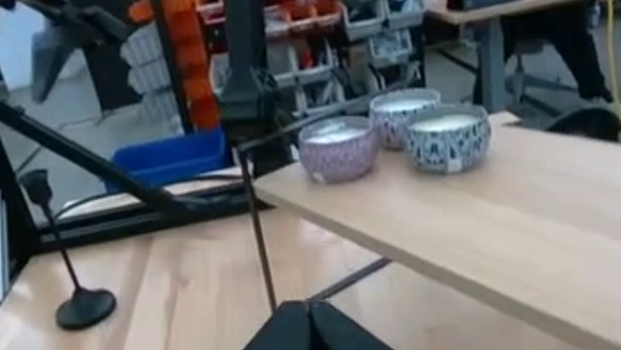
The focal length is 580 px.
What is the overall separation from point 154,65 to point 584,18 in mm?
2181

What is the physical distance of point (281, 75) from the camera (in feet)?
7.998

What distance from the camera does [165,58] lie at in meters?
2.948

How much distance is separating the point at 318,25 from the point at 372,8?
225mm

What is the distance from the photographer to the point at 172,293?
0.631 meters

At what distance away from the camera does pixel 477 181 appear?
424mm

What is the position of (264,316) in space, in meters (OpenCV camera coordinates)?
(-0.046, 0.141, 0.561)

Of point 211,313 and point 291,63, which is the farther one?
point 291,63

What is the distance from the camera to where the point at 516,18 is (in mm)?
3157

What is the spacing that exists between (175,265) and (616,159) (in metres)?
0.480

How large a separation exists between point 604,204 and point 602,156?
0.244ft

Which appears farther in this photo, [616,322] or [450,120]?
[450,120]

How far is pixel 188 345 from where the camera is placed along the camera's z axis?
535 mm

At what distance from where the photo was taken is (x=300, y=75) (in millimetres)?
2450

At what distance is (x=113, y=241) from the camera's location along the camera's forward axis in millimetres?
785

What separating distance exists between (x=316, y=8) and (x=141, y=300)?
79.05 inches

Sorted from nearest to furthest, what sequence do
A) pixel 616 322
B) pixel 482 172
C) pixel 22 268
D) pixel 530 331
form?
pixel 616 322 < pixel 482 172 < pixel 530 331 < pixel 22 268

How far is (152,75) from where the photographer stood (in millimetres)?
3015

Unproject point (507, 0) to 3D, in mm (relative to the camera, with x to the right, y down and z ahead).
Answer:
(760, -675, 2415)

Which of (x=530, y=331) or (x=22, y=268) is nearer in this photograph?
(x=530, y=331)

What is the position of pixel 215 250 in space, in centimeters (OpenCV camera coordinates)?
(-12.1, 9.6, 71.1)

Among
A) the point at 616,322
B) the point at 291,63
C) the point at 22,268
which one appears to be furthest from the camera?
the point at 291,63

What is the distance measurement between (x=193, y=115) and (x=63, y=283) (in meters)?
2.460
